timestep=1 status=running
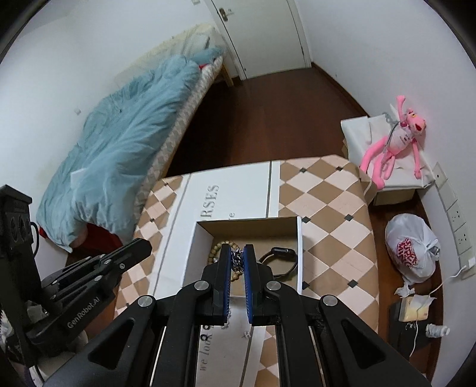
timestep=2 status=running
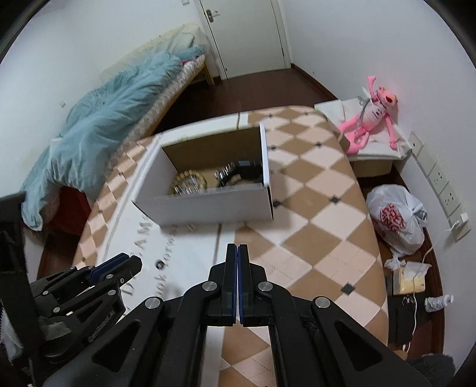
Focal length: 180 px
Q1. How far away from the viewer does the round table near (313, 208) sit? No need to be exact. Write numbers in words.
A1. Twenty-three centimetres

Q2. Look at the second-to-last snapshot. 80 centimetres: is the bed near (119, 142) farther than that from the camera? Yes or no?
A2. No

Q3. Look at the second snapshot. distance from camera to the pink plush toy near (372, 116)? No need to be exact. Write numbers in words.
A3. Fifty-six centimetres

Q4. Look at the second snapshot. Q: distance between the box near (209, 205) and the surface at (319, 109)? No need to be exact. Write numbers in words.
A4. Eighty-eight centimetres

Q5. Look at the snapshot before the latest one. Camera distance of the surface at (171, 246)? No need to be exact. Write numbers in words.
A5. Forty centimetres

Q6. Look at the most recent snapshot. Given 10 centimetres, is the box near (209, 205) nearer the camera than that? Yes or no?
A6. No

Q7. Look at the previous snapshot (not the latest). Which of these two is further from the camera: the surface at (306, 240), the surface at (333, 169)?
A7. The surface at (333, 169)

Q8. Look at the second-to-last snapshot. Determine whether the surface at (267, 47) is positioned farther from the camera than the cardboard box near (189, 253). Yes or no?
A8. Yes

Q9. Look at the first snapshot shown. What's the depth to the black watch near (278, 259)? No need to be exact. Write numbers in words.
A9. Thirty centimetres

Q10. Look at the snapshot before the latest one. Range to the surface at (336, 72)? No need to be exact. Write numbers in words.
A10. One hundred sixteen centimetres

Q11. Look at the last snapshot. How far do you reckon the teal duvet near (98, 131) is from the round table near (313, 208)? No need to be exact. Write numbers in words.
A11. Sixty-two centimetres

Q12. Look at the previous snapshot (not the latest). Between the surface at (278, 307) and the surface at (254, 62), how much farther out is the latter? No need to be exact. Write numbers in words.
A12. One hundred sixty-nine centimetres

